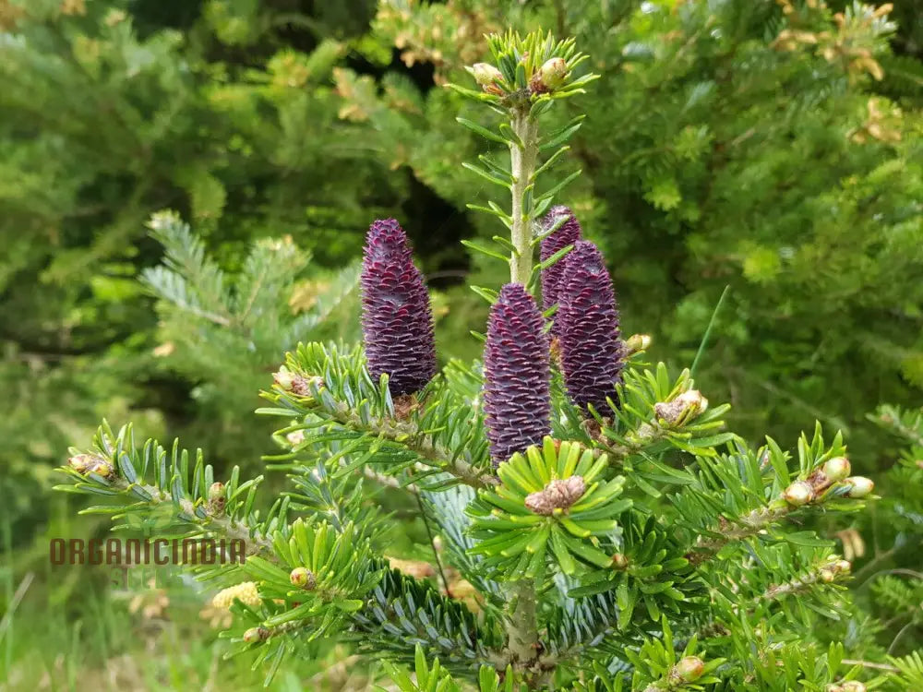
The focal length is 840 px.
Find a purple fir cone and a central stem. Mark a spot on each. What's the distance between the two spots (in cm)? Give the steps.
Purple fir cone: at (515, 375), depth: about 27.2 cm
Central stem: at (521, 274), depth: about 30.1 cm
Difference across the image: about 3.6 cm
Depth difference = 30.1 - 27.2 = 2.9 cm
Total distance = sqrt(difference across the image^2 + depth difference^2) = sqrt(3.6^2 + 2.9^2) = 4.6 cm
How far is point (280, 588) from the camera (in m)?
0.294
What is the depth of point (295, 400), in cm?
28.0
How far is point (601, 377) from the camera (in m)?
0.296
